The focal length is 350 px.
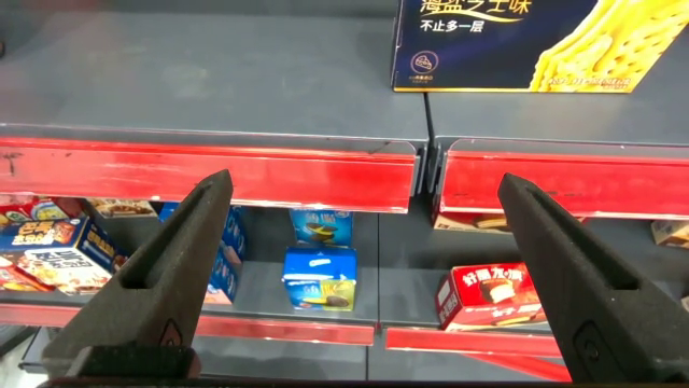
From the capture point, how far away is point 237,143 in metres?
0.22

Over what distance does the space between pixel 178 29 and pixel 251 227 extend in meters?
0.40

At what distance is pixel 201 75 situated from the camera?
250mm

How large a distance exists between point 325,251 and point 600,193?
331 millimetres

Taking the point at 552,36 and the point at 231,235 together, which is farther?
the point at 231,235

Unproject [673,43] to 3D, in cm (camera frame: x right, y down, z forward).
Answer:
(24.9, -11.4, 26.3)

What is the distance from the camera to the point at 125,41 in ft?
0.90

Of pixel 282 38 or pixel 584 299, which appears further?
pixel 282 38

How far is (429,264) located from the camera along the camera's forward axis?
601 millimetres

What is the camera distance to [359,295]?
22.76 inches

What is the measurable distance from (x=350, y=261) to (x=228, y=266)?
196 millimetres

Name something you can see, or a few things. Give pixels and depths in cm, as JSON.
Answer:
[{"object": "blue pack", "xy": [318, 275], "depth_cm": 46.3}, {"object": "red carton", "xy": [490, 296], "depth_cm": 46.0}]

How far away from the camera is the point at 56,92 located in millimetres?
240

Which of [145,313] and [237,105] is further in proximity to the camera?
[237,105]

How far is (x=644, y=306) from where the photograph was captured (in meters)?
0.07

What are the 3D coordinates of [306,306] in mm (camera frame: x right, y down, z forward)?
(-57, 174, 546)

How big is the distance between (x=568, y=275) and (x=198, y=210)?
0.10 metres

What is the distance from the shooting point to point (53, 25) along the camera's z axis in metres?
0.29
